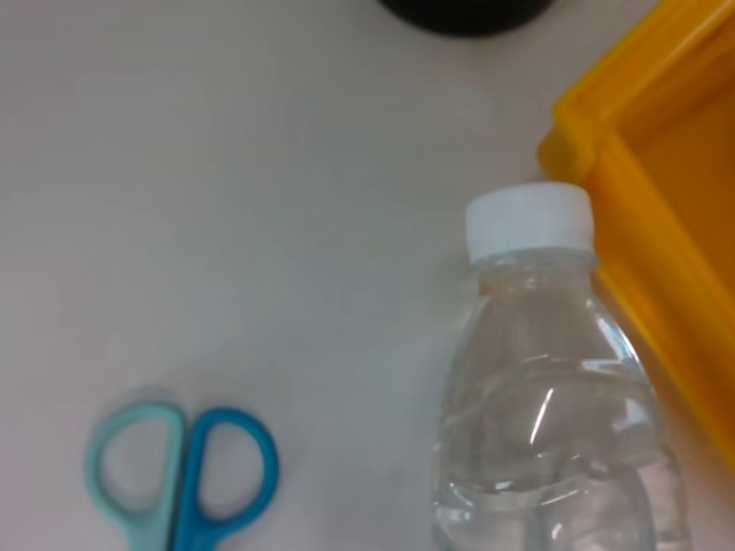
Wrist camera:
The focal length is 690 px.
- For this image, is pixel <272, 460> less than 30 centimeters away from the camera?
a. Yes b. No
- a
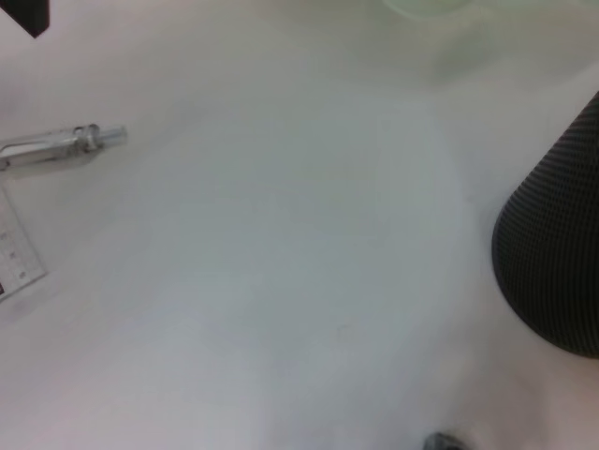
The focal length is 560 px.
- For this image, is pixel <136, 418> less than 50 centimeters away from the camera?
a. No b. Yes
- b
